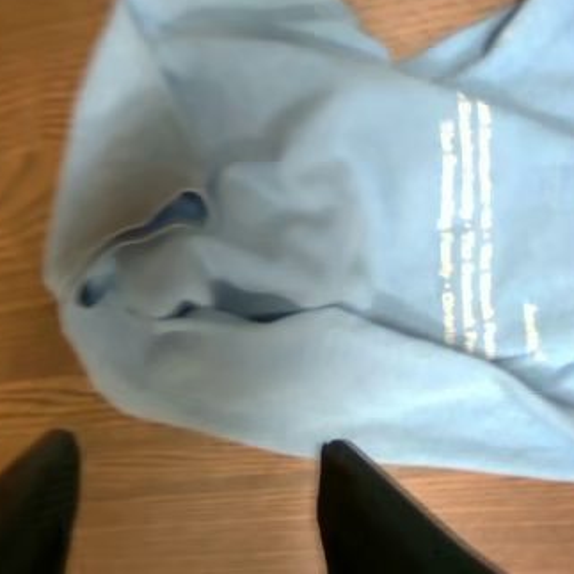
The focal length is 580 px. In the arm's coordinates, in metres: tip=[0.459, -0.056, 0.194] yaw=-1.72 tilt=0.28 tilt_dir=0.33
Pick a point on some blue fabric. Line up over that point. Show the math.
Blue fabric: pixel (455, 288)
Where the gripper would land: (248, 260)
Error right in the image ≈ 0.096 m
Error up in the image ≈ -0.018 m
Image right, in the arm's axes = (cos(yaw), sin(yaw)) = (cos(-1.72), sin(-1.72)) = (-0.149, -0.989)
Image up, in the arm's axes = (-sin(yaw), cos(yaw)) = (0.989, -0.149)
Move = error right × image right + error up × image up = 0.096 × (-0.149, -0.989) + (-0.018) × (0.989, -0.149) = (-0.032, -0.092) m
New position = tip + move = (0.459, -0.056) + (-0.032, -0.092) = (0.427, -0.148) m
Distance to move = √((-0.032)² + (-0.092)²) = 0.097 m
Lined up before moving (within 0.02 m)? 0.097 ≥ 0.02, so no
